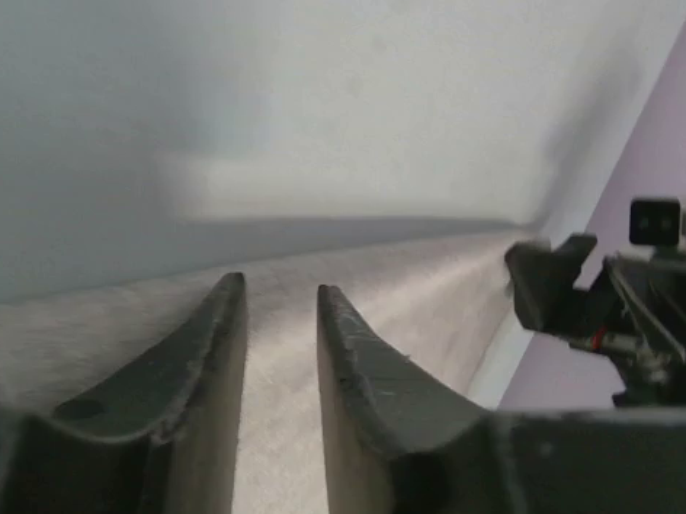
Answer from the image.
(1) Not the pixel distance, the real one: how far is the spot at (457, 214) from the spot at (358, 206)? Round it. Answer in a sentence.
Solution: The vector from the spot at (457, 214) to the spot at (358, 206) has a length of 0.11 m.
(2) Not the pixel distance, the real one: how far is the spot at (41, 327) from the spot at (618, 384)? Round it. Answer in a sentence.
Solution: The vector from the spot at (41, 327) to the spot at (618, 384) has a length of 0.80 m.
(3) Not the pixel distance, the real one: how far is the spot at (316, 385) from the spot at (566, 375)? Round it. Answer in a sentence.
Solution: The vector from the spot at (316, 385) to the spot at (566, 375) has a length of 0.64 m.
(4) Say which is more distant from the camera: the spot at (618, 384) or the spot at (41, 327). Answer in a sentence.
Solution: Comparing how far the spot at (618, 384) and the spot at (41, 327) are from the camera, the farther is the spot at (618, 384).
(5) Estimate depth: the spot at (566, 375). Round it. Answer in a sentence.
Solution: From the viewpoint of this photo, the spot at (566, 375) is 0.83 m away.
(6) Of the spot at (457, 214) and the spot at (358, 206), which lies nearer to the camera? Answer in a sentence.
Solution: Between the spot at (457, 214) and the spot at (358, 206), the one closer to the camera is the spot at (358, 206).
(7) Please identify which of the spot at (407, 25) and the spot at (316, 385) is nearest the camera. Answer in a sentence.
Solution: Out of the spot at (407, 25) and the spot at (316, 385), closest to the camera is the spot at (407, 25).
